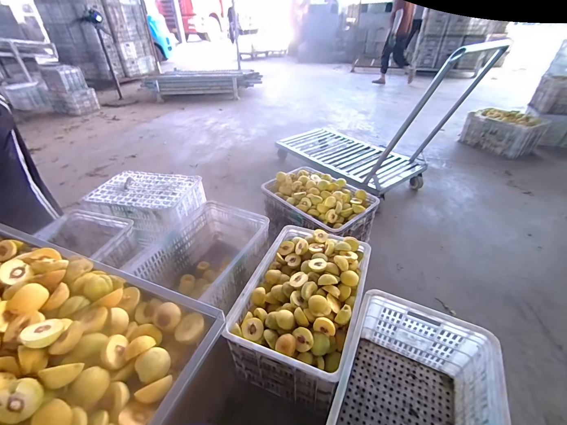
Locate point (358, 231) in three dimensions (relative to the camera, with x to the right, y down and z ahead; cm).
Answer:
(34.5, 8.7, 122.3)

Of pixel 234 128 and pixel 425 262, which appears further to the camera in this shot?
pixel 234 128

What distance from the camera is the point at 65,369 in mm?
462

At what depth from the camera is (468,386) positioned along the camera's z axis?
2.461 feet

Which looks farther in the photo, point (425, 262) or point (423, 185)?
point (423, 185)

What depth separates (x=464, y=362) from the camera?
80.5 cm

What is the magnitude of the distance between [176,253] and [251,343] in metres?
0.616

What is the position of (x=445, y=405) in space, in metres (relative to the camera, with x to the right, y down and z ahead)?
(0.487, 0.583, 0.799)

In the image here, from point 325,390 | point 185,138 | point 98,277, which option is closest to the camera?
point 98,277

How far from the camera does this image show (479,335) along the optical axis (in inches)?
29.38

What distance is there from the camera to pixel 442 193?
1.674 metres

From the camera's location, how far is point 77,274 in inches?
24.95

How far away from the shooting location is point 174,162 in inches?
85.51

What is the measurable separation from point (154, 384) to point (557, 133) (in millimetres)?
2876

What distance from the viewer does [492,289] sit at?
3.794 feet

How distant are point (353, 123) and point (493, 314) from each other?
2.131 metres

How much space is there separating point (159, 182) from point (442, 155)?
204.9cm

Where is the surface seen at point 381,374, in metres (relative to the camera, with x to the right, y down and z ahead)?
(0.323, 0.538, 0.878)

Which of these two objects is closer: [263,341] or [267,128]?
[263,341]

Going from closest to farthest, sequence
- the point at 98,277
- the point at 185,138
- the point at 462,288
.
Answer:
1. the point at 98,277
2. the point at 462,288
3. the point at 185,138

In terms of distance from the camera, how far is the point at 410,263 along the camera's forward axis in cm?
127.8

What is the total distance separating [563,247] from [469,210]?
415 millimetres

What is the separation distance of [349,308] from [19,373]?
73.1cm
